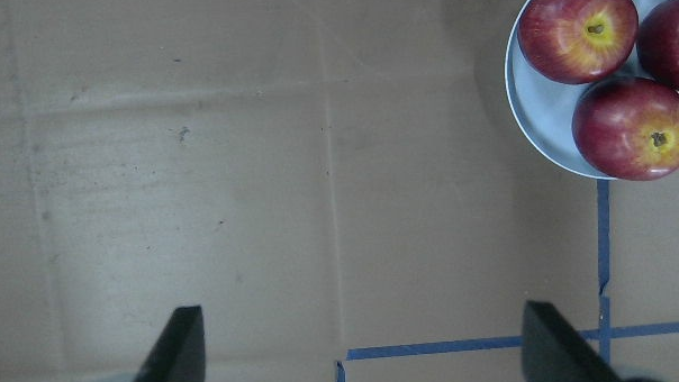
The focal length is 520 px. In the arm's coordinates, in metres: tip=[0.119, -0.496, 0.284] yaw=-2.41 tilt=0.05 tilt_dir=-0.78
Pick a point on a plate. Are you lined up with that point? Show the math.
Plate: at (542, 102)
Going straight down, the gripper lands at: (338, 181)
Error right in the picture ≈ 0.165 m
Error up in the picture ≈ 0.064 m
Picture right, in the arm's axes = (cos(yaw), sin(yaw)) = (cos(-2.41), sin(-2.41)) = (-0.744, -0.668)
Picture up, in the arm's axes = (-sin(yaw), cos(yaw)) = (0.668, -0.744)
Move = error right × picture right + error up × picture up = 0.165 × (-0.744, -0.668) + 0.064 × (0.668, -0.744) = (-0.080, -0.158) m
Target = tip + move = (0.119, -0.496) + (-0.080, -0.158) = (0.039, -0.654) m
Distance to move = √((-0.080)² + (-0.158)²) = 0.177 m
Lined up (within 0.02 m)? 0.177 ≥ 0.02, so no
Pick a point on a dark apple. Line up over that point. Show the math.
Dark apple: at (658, 37)
Going straight down, the gripper lands at: (338, 181)
Error right in the picture ≈ 0.235 m
Error up in the picture ≈ 0.112 m
Picture right, in the arm's axes = (cos(yaw), sin(yaw)) = (cos(-2.41), sin(-2.41)) = (-0.744, -0.668)
Picture up, in the arm's axes = (-sin(yaw), cos(yaw)) = (0.668, -0.744)
Move = error right × picture right + error up × picture up = 0.235 × (-0.744, -0.668) + 0.112 × (0.668, -0.744) = (-0.100, -0.240) m
Target = tip + move = (0.119, -0.496) + (-0.100, -0.240) = (0.019, -0.736) m
Distance to move = √((-0.100)² + (-0.240)²) = 0.260 m
Lined up before moving (within 0.02 m)? 0.260 ≥ 0.02, so no
